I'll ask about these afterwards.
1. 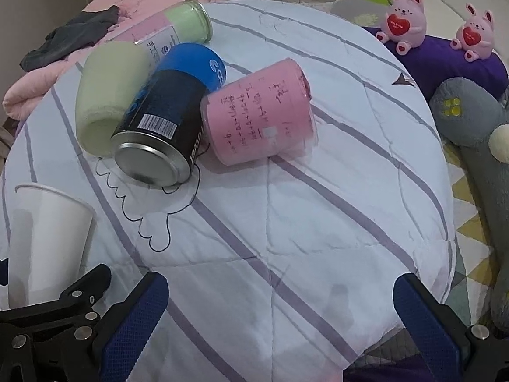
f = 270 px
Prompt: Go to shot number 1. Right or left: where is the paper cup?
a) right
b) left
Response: b

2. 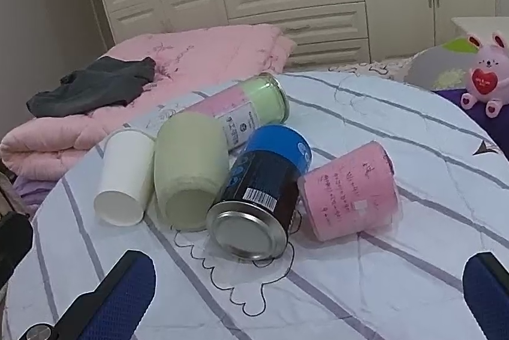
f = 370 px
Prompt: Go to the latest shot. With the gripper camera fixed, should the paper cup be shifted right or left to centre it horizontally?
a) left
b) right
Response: a

